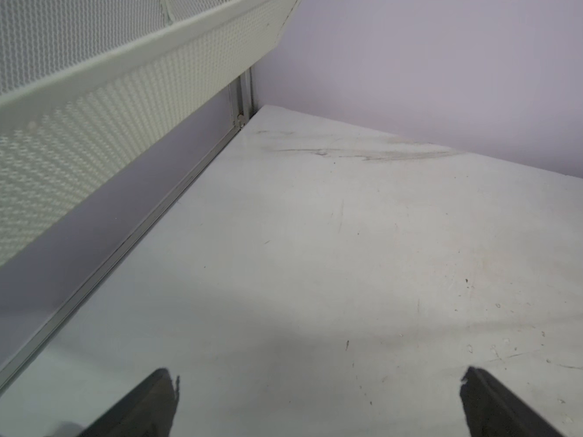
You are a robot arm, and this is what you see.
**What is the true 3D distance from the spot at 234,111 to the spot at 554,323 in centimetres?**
47.8

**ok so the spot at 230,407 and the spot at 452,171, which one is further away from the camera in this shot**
spot at 452,171

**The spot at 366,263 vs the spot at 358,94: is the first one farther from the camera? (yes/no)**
no

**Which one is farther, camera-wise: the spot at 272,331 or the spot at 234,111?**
spot at 234,111

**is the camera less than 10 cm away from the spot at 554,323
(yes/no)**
no

